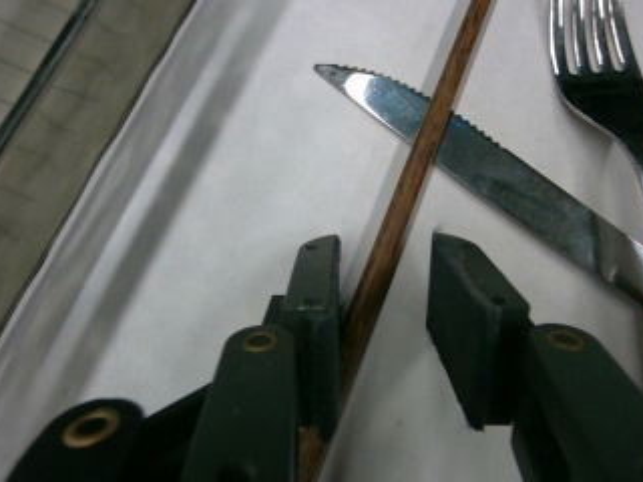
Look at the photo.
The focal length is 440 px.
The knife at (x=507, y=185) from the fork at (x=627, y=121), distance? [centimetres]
About 3.6 cm
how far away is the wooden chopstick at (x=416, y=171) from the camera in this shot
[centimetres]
About 11.3 cm
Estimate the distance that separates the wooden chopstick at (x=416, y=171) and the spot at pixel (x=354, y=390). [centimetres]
About 5.8 cm
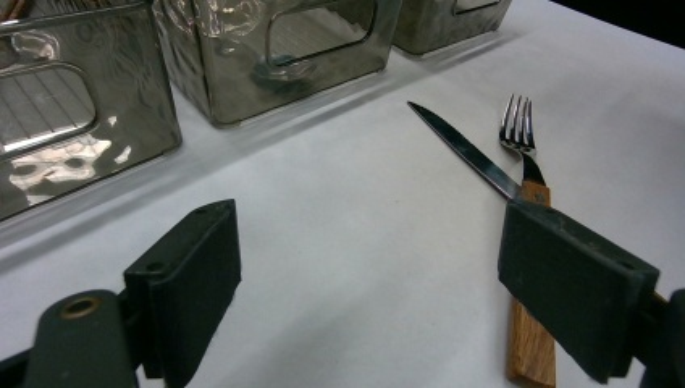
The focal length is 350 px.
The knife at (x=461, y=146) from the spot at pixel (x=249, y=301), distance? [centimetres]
About 15.7 cm
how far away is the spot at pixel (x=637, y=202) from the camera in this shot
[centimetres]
About 21.2 cm
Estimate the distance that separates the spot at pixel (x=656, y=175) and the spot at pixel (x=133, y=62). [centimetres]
About 31.4 cm
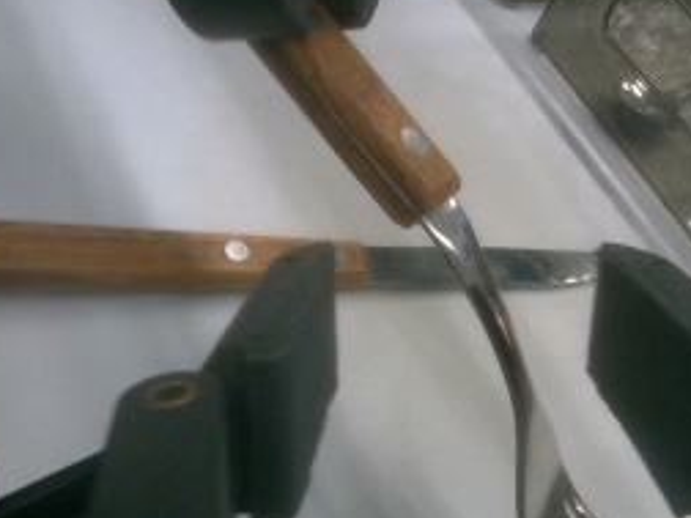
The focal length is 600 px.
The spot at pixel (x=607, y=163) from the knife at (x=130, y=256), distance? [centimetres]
About 19.7 cm
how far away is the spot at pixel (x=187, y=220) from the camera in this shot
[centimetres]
About 17.6 cm
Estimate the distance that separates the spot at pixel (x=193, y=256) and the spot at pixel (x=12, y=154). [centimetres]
About 6.1 cm
